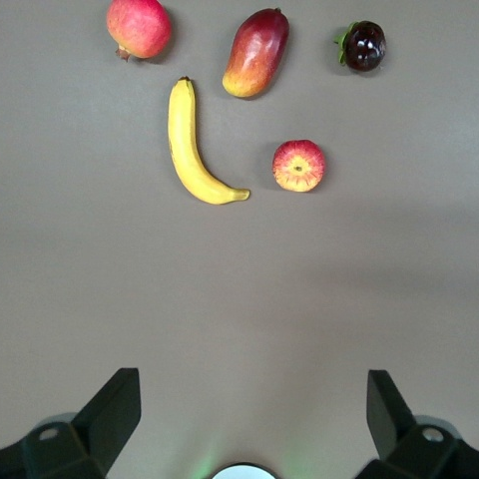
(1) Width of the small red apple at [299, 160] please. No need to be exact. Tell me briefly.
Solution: Approximately 71 mm.
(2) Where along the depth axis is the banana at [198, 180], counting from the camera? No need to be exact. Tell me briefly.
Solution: Maybe 562 mm.
